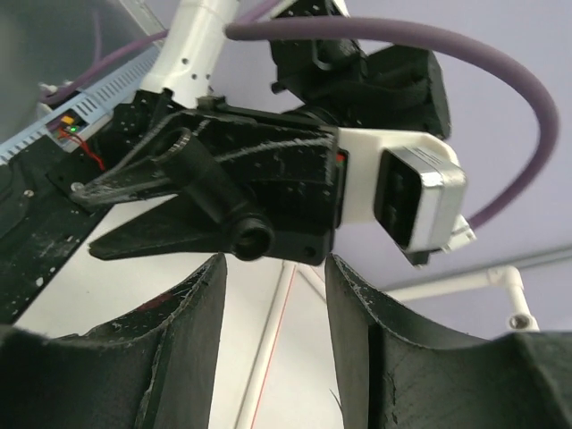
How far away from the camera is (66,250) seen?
402mm

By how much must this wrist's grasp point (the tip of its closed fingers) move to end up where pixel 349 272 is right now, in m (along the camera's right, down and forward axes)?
(0.026, -0.001, -0.025)

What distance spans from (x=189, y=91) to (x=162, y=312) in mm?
376

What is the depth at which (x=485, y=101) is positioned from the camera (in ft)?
2.062

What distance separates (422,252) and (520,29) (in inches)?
22.40

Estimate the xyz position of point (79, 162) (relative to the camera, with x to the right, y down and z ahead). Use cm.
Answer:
(-26.1, -7.0, 43.8)

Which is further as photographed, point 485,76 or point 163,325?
point 485,76

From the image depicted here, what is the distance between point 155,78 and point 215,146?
0.873 feet

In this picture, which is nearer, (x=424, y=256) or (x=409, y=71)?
(x=424, y=256)

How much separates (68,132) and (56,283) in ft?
0.638

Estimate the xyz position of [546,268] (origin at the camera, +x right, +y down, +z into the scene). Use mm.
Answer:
(621, 122, 825)

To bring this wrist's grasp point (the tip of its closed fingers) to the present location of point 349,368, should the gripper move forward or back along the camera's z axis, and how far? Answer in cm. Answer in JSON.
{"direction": "back", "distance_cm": 5.0}

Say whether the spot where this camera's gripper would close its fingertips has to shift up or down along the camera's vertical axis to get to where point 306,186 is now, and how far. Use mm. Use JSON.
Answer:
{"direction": "up", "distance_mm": 37}

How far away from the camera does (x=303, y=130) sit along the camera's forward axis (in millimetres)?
174

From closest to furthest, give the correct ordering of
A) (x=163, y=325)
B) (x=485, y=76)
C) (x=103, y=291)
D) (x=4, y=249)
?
1. (x=163, y=325)
2. (x=4, y=249)
3. (x=103, y=291)
4. (x=485, y=76)

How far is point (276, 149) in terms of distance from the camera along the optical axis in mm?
167

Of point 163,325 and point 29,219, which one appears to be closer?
point 163,325

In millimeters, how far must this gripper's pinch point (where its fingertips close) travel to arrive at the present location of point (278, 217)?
54

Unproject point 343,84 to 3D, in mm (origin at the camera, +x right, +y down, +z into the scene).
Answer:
(41, -95, 249)

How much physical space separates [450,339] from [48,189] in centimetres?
45.8

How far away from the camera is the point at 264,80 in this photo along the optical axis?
69.4cm

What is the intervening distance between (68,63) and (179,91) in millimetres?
206

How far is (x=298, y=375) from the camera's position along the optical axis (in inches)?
26.28

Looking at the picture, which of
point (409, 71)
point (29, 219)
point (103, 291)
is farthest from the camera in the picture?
point (103, 291)

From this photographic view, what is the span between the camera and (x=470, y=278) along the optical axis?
67.7 centimetres

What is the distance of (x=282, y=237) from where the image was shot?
19.2cm

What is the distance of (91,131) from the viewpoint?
1.561 ft
